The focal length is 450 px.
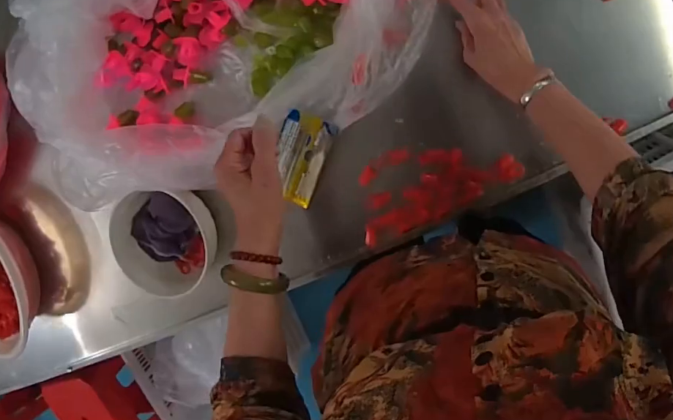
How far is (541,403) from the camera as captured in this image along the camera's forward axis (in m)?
0.222

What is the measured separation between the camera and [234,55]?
566 mm

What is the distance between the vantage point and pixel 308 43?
537mm

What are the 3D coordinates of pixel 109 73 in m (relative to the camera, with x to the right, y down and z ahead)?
(-0.331, -0.199, 0.579)

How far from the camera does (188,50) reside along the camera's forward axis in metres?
0.541

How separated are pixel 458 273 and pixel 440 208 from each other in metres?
0.174

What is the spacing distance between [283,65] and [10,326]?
707mm

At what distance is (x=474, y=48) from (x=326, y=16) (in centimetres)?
19.3

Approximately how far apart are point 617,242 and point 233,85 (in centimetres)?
48.5

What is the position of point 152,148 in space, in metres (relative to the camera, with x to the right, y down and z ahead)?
(-0.232, -0.078, 0.535)

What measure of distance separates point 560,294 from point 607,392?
18.1 cm

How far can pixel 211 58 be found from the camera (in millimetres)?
574

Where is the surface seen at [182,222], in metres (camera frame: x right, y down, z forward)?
(-0.225, 0.018, 0.633)

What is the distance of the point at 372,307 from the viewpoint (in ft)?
1.521

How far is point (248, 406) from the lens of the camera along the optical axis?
390 millimetres

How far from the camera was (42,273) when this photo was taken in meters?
0.728

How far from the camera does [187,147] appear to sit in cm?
54.7
